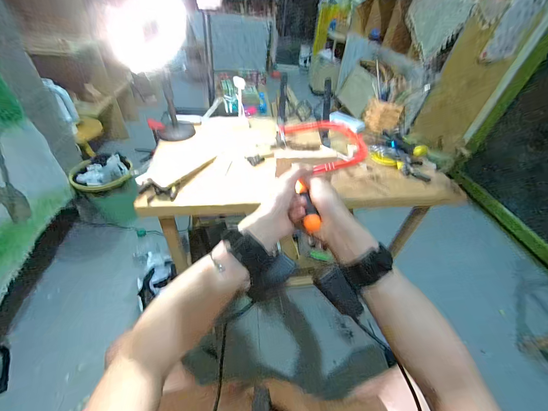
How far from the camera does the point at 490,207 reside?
1.494 meters

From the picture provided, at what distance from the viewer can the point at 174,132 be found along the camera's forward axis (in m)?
0.697

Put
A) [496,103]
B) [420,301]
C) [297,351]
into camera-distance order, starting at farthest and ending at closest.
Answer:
1. [496,103]
2. [297,351]
3. [420,301]

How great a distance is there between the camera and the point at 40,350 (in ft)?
2.751

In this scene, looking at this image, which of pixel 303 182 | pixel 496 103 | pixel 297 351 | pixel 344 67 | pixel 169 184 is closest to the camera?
pixel 303 182

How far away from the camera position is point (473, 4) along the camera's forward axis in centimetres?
104.9

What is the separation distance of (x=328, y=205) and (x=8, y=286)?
103.2cm

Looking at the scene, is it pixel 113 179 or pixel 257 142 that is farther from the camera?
pixel 113 179

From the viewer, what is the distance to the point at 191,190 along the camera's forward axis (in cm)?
54.0

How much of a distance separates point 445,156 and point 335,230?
168.8 centimetres

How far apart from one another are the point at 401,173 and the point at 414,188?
0.056 m

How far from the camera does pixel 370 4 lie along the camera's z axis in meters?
2.019

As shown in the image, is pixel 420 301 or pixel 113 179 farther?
pixel 113 179

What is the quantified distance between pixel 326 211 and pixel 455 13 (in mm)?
1493

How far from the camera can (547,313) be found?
0.918 metres

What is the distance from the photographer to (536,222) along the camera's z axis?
1299mm

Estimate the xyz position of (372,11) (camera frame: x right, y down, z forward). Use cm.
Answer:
(82.2, -161.9, 200.5)

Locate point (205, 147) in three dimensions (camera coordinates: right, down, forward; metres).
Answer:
(-0.196, -0.166, 0.689)

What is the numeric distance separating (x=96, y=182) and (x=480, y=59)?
1967 mm

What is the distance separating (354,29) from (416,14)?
99.3 centimetres

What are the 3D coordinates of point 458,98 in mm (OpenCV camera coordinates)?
(1063, -618, 1380)

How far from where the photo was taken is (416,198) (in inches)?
23.82
